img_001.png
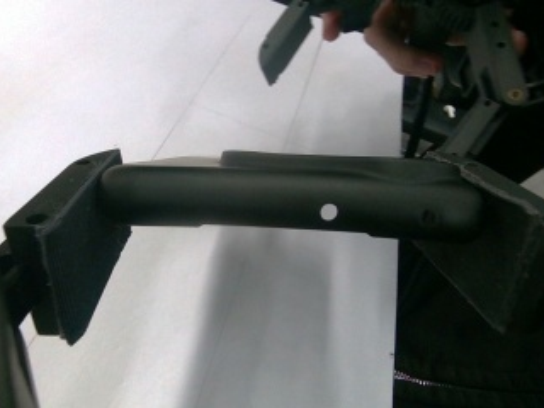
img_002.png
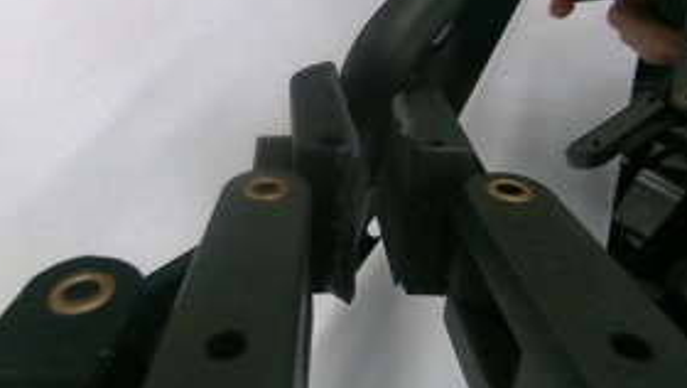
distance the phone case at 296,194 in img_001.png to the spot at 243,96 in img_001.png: 0.29 metres.
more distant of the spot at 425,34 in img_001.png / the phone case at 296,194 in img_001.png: The spot at 425,34 in img_001.png.
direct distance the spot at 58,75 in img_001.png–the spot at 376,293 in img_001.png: 0.31 metres.
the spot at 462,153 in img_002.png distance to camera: 0.09 metres.
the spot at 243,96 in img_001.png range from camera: 0.35 metres.
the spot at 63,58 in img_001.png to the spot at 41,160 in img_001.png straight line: 0.12 metres.
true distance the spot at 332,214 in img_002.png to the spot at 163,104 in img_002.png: 0.24 metres.
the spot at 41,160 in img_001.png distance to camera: 0.25 metres.
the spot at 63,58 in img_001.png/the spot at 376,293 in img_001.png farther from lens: The spot at 63,58 in img_001.png.
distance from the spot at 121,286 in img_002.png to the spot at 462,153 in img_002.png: 0.05 metres.
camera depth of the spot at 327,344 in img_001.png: 0.23 metres.
